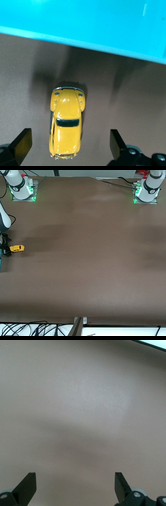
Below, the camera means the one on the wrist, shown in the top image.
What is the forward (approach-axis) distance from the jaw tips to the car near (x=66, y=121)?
0.7 inches.
